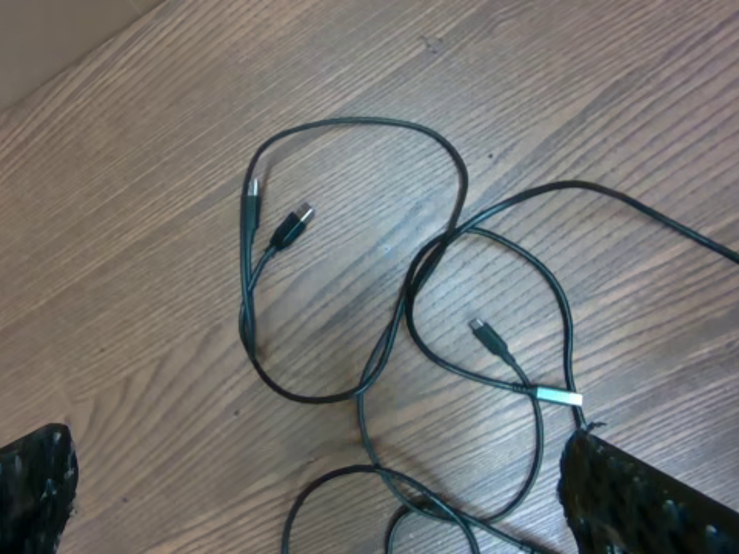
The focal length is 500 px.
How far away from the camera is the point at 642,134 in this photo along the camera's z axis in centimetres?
36.8

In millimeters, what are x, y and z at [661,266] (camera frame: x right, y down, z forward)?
(200, -7, 362)

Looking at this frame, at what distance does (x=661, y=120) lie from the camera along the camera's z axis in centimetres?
36.8

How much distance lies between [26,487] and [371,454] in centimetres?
30.7

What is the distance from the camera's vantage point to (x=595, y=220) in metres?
0.366

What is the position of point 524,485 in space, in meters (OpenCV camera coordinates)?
(0.107, 0.145, 0.357)

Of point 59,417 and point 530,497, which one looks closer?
point 530,497

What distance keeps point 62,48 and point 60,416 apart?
297 millimetres

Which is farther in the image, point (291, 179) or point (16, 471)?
point (291, 179)

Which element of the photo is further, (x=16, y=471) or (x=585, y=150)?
(x=585, y=150)

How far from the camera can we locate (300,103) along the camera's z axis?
38.5cm

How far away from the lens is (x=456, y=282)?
0.369 metres

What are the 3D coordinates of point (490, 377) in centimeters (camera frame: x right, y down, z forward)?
(8.4, 7.1, 36.2)

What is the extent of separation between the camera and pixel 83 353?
0.382 metres

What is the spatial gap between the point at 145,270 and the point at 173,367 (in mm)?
80

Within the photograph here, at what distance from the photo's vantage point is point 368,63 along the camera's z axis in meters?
0.384

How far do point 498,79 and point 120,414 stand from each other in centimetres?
38.5

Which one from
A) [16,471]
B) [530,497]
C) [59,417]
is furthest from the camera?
[59,417]

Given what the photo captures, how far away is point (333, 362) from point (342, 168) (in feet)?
0.478

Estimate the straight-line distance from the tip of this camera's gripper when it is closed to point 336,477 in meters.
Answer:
0.293

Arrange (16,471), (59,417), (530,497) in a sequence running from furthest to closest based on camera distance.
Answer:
(59,417) > (530,497) > (16,471)

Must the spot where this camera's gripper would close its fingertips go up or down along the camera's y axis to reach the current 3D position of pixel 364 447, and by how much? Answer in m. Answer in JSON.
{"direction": "down", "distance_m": 0.090}

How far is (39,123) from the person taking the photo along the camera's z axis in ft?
1.305

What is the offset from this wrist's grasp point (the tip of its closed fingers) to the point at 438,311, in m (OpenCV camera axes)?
(0.058, -0.009, 0.274)

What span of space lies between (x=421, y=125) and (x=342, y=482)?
0.270 meters

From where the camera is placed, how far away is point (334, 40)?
387 millimetres

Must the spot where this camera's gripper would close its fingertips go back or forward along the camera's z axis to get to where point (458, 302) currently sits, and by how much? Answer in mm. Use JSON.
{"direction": "forward", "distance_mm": 273}
